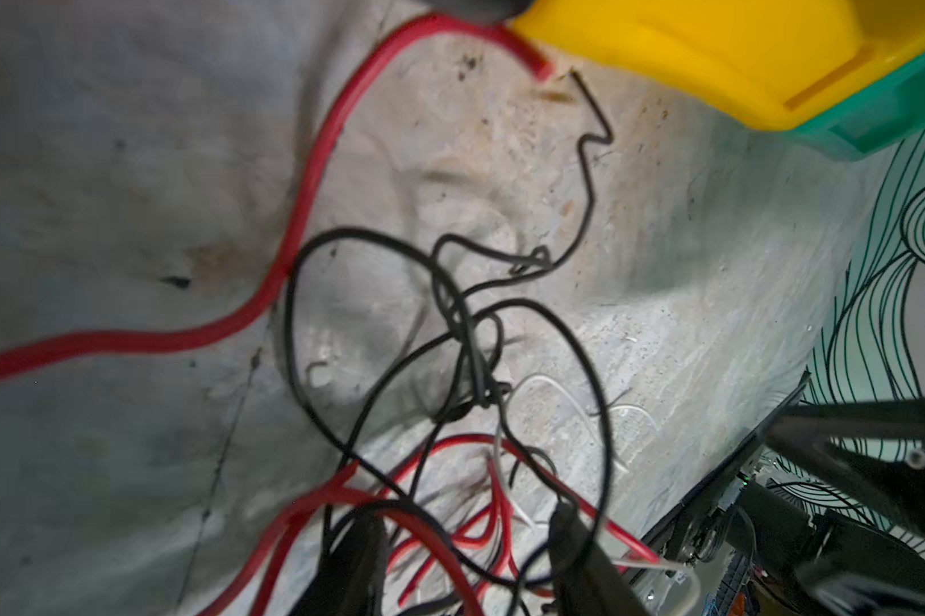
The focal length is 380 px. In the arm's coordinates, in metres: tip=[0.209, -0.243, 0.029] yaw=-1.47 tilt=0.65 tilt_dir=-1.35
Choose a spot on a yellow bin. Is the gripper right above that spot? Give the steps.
Yellow bin: at (771, 32)
Spot straight below the gripper: (416, 465)
Gap right in the image ≈ 0.066 m
Gap up in the image ≈ 0.101 m
Image right, in the arm's axes = (cos(yaw), sin(yaw)) = (cos(-1.47), sin(-1.47)) = (0.101, -0.995)
Image up, in the arm's axes = (-sin(yaw), cos(yaw)) = (0.995, 0.101)
Move = gap right · image right + gap up · image up = 0.066 · (0.101, -0.995) + 0.101 · (0.995, 0.101) = (0.107, -0.055) m
Goal = tip + move = (0.209, -0.243) + (0.107, -0.055) = (0.316, -0.298) m
Distance to move = √(0.107² + (-0.055)²) = 0.120 m
Lined up (within 0.02 m)? 0.120 ≥ 0.02, so no
